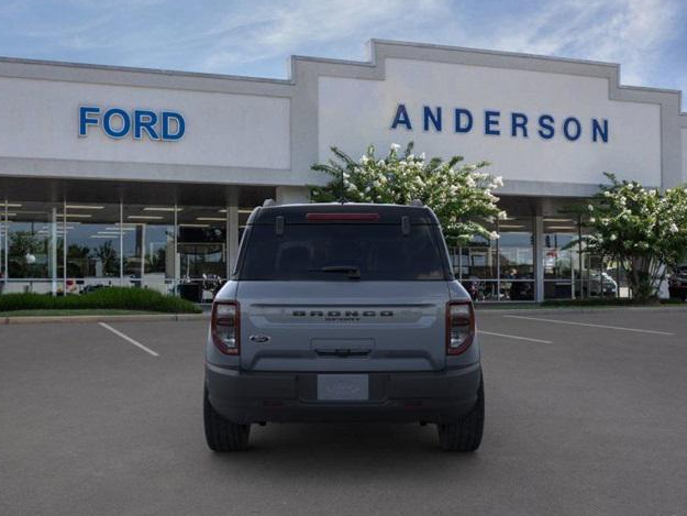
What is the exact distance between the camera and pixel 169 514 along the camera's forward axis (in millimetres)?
4336

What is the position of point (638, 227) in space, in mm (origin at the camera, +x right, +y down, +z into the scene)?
(9617, -1005, 23819)

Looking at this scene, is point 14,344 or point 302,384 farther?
point 14,344

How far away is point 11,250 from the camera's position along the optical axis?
25.1 meters

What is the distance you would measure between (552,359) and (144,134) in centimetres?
1433

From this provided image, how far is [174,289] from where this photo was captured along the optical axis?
86.6 feet

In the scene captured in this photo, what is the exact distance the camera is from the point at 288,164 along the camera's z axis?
73.4ft

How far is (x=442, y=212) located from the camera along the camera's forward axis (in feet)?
70.5

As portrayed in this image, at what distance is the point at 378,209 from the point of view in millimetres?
5391

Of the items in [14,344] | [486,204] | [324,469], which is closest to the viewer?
[324,469]

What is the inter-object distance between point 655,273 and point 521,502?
2313 centimetres

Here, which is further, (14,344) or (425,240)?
(14,344)

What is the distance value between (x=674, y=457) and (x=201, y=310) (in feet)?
54.7

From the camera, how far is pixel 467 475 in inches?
199

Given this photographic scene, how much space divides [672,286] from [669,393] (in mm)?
23482

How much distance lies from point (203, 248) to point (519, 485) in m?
22.9

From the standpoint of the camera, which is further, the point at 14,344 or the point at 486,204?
the point at 486,204

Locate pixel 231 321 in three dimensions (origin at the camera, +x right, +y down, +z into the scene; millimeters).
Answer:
(-763, 434, 4965)

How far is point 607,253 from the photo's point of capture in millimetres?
25382

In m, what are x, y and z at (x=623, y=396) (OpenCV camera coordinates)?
(3.13, 1.55, 8.16)

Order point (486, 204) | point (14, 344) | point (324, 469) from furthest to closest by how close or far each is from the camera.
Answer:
point (486, 204)
point (14, 344)
point (324, 469)

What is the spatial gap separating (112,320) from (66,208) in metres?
8.99

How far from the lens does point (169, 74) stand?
21.3 metres
